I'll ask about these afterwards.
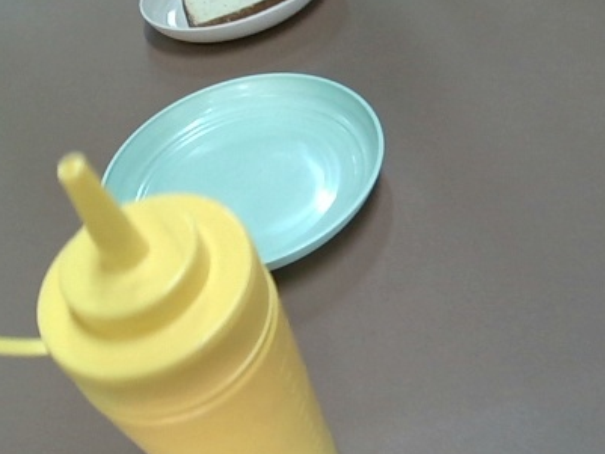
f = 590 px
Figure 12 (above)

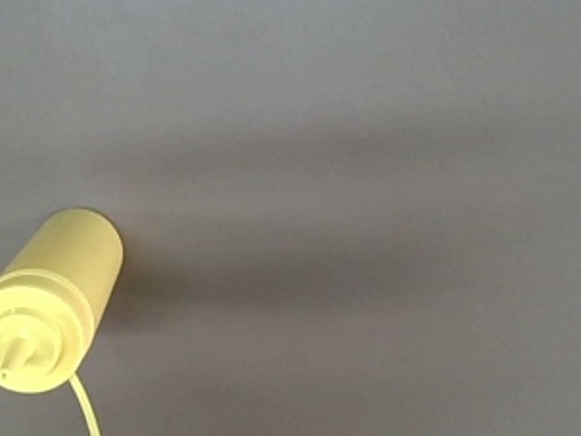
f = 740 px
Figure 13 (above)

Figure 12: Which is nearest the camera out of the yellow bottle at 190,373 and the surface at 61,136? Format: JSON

{"answer": "yellow bottle at 190,373"}

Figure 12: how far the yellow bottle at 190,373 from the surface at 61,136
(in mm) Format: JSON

{"answer_mm": 439}

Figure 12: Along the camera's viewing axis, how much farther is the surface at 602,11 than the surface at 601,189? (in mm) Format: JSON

{"answer_mm": 121}

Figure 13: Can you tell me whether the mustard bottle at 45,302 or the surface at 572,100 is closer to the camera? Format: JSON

{"answer": "mustard bottle at 45,302"}

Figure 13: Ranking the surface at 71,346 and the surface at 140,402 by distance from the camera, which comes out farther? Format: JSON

{"answer": "surface at 140,402"}

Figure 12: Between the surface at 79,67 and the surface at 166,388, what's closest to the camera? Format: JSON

{"answer": "surface at 166,388"}

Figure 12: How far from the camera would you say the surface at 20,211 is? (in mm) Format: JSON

{"answer_mm": 454}

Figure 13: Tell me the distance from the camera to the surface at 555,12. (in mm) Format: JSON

{"answer_mm": 510}

